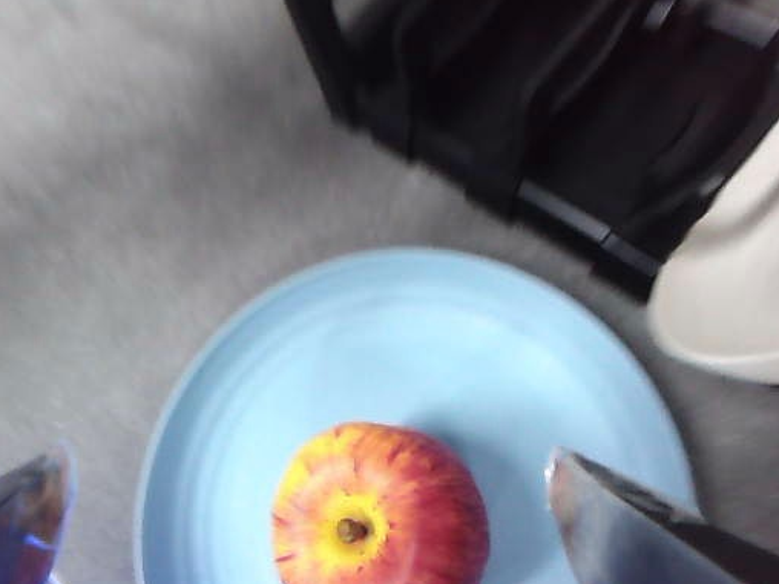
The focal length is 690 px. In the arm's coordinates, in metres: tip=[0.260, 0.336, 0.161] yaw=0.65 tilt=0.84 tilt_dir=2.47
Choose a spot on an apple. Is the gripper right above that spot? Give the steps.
Apple: at (381, 531)
Spot straight below the gripper: (380, 531)
Error right in the picture ≈ 0.001 m
Error up in the picture ≈ 0.000 m
Picture right, in the arm's axes = (cos(yaw), sin(yaw)) = (cos(0.65), sin(0.65)) = (0.796, 0.605)
Picture up, in the arm's axes = (-sin(yaw), cos(yaw)) = (-0.605, 0.796)
Move = error right × picture right + error up × picture up = 0.001 × (0.796, 0.605) + 0.000 × (-0.605, 0.796) = (0.001, 0.001) m
Goal = tip + move = (0.260, 0.336) + (0.001, 0.001) = (0.261, 0.337) m
Distance to move = √(0.001² + 0.001²) = 0.001 m
Lined up (within 0.02 m)? 0.001 < 0.02, so yes
